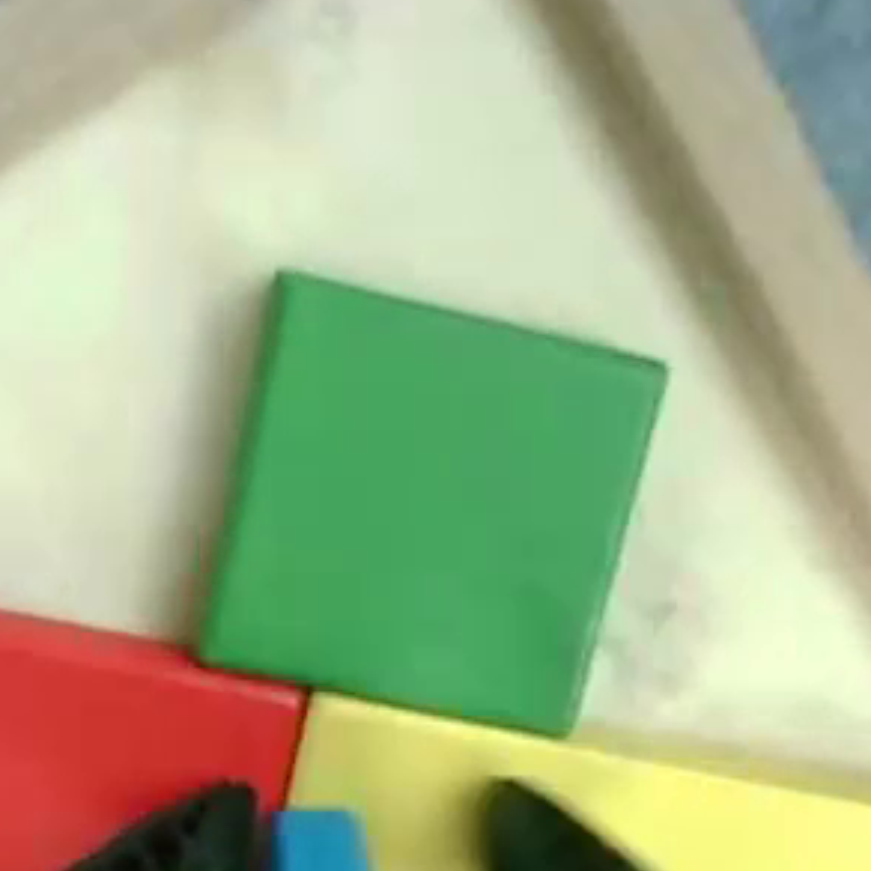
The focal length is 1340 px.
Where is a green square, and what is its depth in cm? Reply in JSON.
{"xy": [434, 484], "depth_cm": 11.9}
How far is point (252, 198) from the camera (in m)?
0.12
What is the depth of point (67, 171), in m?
0.12
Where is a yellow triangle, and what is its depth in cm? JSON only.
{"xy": [780, 863], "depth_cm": 13.1}
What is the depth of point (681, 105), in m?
0.12
